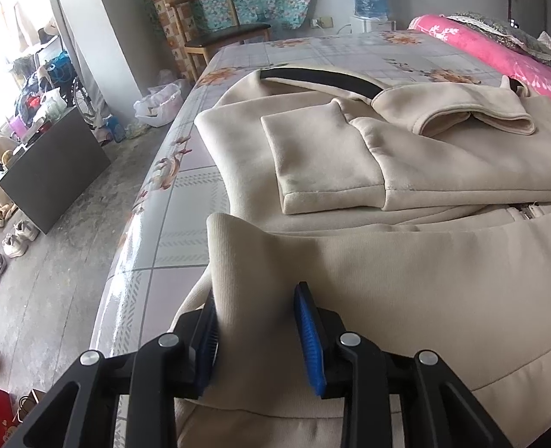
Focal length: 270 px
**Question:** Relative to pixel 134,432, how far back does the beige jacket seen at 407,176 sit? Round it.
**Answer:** about 0.11 metres

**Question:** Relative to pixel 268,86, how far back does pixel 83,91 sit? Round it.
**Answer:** about 1.10 metres

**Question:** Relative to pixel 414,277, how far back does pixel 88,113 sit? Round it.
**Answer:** about 1.36 metres

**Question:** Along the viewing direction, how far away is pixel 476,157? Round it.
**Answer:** about 0.15 metres

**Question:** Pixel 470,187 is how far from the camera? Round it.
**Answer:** about 0.14 metres

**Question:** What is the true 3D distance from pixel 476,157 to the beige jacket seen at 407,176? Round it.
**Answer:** about 0.08 metres

